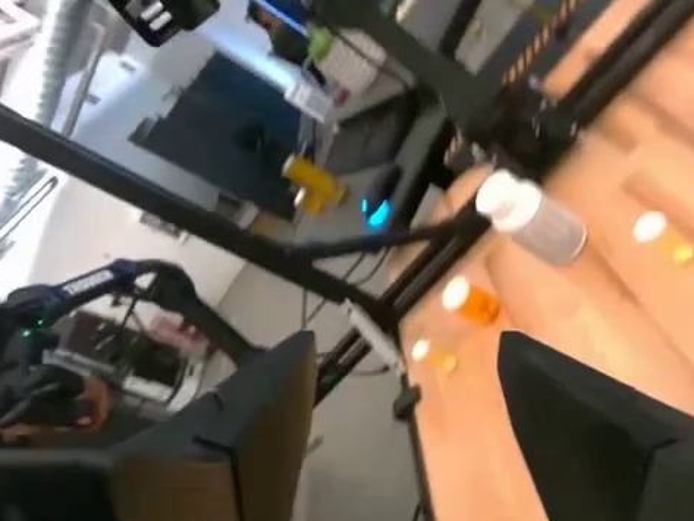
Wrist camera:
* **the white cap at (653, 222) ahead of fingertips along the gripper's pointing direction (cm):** 31.5
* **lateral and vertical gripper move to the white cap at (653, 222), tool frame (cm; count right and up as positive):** (24.6, -5.4)
